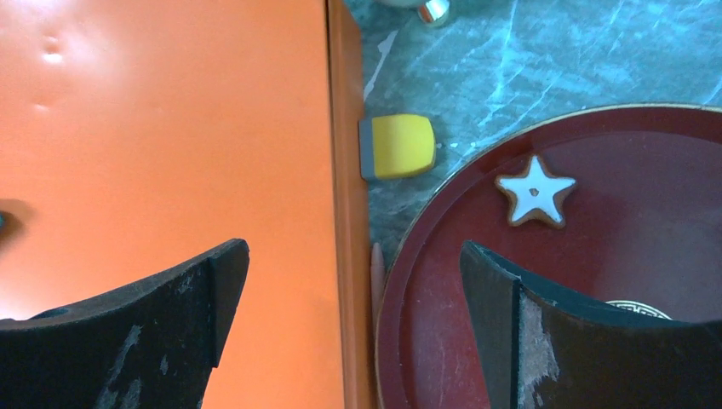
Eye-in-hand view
If the white star cookie at pixel (535, 188) were shoved to the right across the picture, would it head toward the edge or the middle?
A. the middle
B. the edge
B.
Relative to the dark red plate at pixel (596, 281), is steering to the right a move toward or away from it?
A. away from
B. toward
B.
If tape were laid horizontally from the left edge of the picture, which would it reach using less tape, the white star cookie at pixel (535, 188) or the small yellow block at pixel (398, 145)?
A. the white star cookie
B. the small yellow block
B.
Suppose the dark red plate at pixel (596, 281) moved straight down the image without any sideways drift. Would it end up in the left half of the frame?
A. no
B. yes
A.
